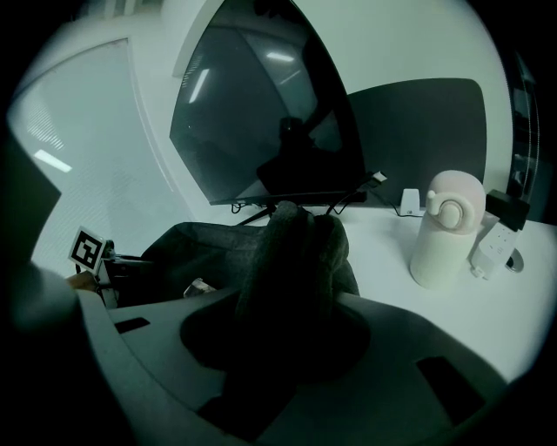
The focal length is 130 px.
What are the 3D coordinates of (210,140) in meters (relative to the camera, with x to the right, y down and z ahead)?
(-0.165, -0.193, 0.267)

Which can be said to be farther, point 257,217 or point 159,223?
point 159,223

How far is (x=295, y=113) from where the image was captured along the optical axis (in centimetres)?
13.5

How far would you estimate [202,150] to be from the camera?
0.316 meters

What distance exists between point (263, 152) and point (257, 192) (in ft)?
0.355

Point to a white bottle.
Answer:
[446, 228]

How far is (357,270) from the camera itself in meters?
0.185

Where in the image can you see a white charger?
[496,245]

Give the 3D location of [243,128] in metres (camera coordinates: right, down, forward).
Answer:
(-0.061, -0.158, 0.195)

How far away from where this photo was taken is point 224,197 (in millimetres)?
430

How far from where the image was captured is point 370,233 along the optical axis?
235mm

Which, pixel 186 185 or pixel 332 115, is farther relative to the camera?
pixel 186 185

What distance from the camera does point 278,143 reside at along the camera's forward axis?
0.588 ft

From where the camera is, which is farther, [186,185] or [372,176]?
[186,185]

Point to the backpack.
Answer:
[297,253]

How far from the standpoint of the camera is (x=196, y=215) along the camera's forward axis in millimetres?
710

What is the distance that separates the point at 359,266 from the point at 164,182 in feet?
3.003

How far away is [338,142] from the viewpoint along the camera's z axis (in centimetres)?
13.2

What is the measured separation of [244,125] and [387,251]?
32.3 centimetres

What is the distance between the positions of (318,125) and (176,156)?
2.692ft
